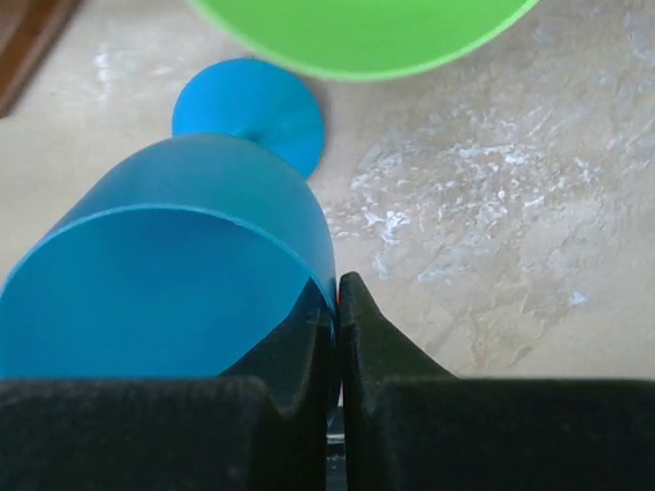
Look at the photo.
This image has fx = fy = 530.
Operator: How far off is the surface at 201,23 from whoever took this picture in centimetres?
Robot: ~25.9 cm
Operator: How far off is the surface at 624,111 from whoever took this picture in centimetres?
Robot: ~24.4 cm
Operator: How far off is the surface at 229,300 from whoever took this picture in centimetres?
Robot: ~17.4 cm
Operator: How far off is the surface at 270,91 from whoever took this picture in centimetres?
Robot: ~25.3 cm
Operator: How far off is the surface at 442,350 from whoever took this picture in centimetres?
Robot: ~31.7 cm
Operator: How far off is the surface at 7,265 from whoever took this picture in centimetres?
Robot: ~34.2 cm
